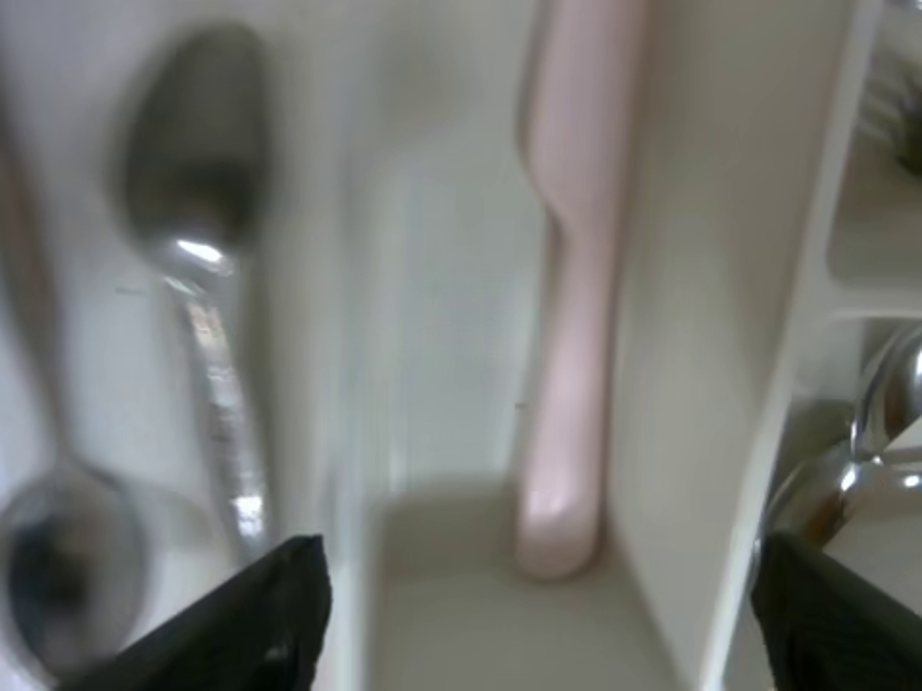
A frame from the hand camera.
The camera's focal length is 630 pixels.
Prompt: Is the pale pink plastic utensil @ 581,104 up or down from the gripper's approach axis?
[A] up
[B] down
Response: A

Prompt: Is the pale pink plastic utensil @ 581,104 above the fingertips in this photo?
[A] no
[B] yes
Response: B

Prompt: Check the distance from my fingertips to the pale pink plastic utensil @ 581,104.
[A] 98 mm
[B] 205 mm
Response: A

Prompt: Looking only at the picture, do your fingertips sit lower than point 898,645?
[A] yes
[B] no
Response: B

